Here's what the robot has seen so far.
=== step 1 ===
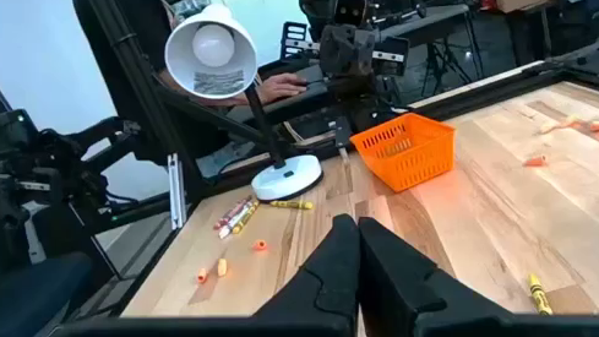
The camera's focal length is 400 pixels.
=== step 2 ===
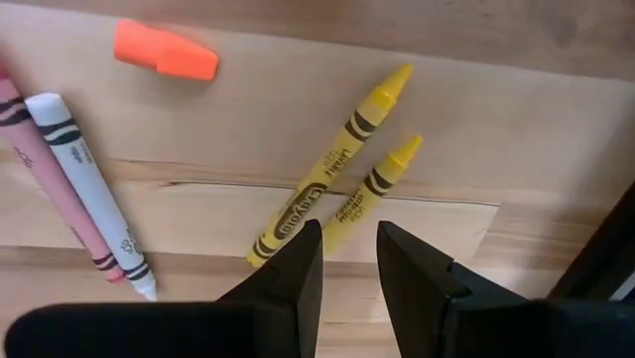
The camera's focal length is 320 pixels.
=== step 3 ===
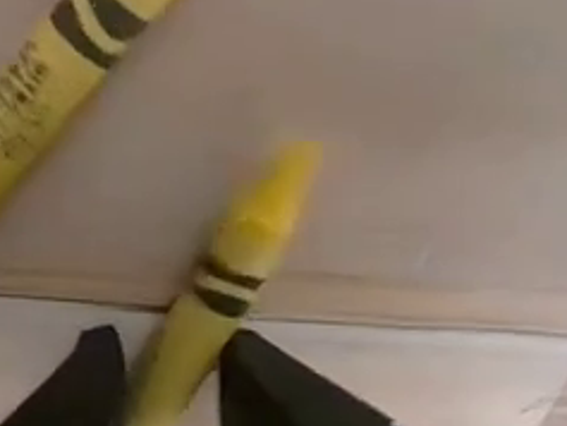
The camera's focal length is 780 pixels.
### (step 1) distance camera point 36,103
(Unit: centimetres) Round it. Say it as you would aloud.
two hundred forty-five centimetres

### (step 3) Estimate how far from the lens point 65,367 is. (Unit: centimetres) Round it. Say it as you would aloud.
nine centimetres

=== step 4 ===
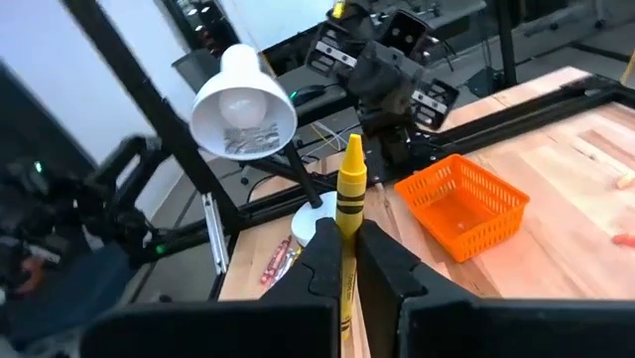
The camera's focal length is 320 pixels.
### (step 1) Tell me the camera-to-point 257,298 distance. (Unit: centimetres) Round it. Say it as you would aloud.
forty-three centimetres

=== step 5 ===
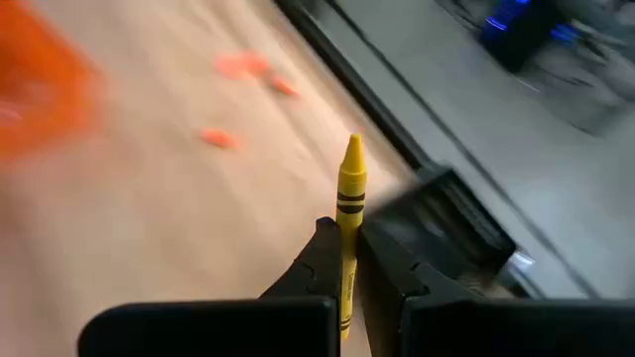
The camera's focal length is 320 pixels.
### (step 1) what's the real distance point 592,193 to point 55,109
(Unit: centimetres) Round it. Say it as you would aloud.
two hundred eighty-seven centimetres

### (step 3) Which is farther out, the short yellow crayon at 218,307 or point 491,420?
point 491,420

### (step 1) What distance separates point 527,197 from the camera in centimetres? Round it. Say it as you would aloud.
forty-one centimetres

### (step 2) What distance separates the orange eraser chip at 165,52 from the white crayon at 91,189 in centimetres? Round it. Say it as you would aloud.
six centimetres

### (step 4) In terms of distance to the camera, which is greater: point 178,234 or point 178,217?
point 178,217

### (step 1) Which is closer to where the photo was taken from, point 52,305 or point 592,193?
point 592,193

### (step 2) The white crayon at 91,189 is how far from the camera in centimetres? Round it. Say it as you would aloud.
eleven centimetres

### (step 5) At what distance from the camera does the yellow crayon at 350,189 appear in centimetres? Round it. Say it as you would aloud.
ten centimetres

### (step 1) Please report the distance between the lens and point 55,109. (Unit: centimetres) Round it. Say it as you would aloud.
two hundred fifty-six centimetres

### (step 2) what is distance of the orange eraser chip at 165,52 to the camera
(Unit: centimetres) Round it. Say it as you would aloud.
eight centimetres

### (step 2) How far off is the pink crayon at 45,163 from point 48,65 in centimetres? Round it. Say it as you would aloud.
three centimetres

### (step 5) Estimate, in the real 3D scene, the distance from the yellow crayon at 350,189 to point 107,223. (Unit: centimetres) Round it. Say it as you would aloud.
twenty-two centimetres

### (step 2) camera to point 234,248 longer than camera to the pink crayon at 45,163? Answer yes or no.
yes

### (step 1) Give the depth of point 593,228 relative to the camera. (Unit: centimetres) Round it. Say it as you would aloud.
thirty-three centimetres

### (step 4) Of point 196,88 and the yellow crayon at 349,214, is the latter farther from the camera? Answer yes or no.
no

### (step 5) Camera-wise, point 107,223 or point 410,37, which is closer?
point 107,223

